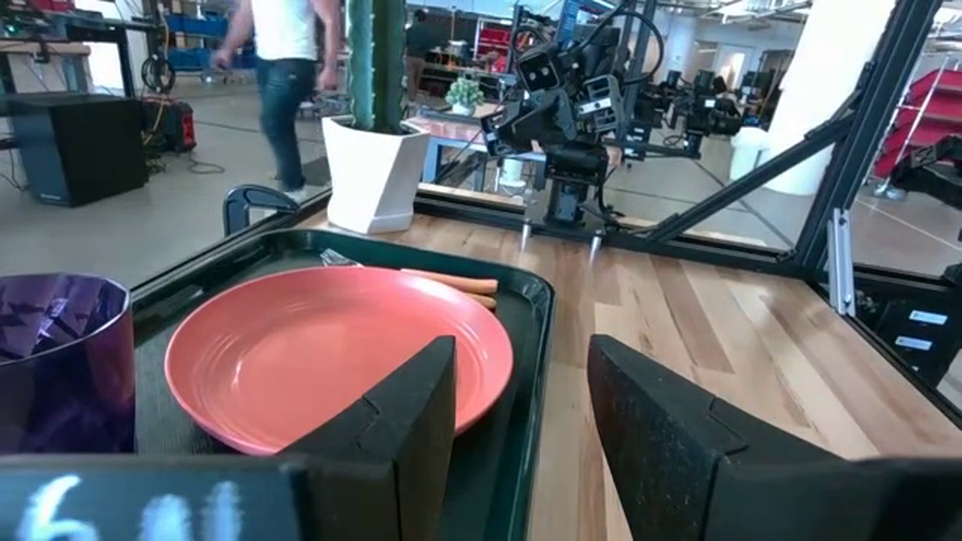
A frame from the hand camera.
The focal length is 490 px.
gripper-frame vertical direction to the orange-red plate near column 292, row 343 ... Down.
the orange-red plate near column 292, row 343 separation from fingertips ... 347 millimeters.
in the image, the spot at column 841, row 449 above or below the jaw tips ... Below.
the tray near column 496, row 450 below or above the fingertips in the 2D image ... Below.
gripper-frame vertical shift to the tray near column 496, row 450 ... 172 millimeters down.
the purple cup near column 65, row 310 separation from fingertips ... 273 millimeters.
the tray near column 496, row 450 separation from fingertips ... 247 millimeters.
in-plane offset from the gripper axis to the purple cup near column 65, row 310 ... 232 millimeters to the left, then 49 millimeters down.
